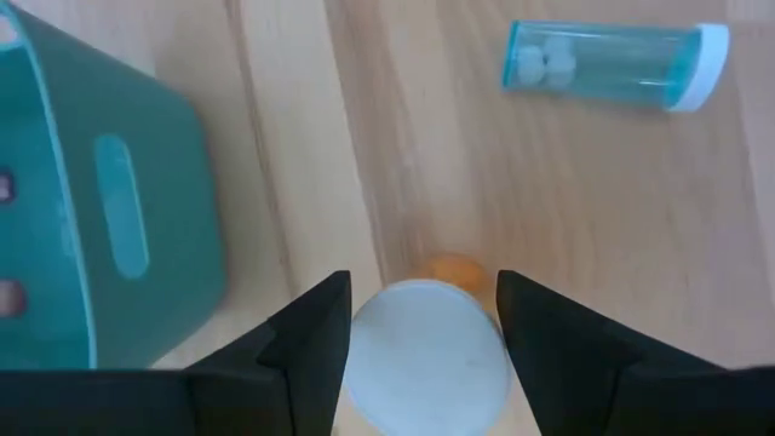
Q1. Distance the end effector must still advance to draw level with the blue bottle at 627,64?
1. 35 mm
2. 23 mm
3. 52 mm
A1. 1.

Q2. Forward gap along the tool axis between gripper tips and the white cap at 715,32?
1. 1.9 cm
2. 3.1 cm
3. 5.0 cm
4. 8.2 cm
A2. 2.

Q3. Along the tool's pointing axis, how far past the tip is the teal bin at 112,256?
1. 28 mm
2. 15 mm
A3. 2.

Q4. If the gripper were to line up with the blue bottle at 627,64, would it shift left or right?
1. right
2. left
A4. 1.

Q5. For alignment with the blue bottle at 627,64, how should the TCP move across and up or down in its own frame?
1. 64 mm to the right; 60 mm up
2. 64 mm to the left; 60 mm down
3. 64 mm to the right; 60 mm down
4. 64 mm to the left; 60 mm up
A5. 1.

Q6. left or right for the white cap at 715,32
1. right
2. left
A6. 1.

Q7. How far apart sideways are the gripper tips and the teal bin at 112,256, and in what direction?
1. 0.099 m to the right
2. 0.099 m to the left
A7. 2.

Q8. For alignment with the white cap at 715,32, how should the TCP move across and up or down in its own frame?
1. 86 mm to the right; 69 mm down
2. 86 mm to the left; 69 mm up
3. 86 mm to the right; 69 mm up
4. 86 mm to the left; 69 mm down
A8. 3.

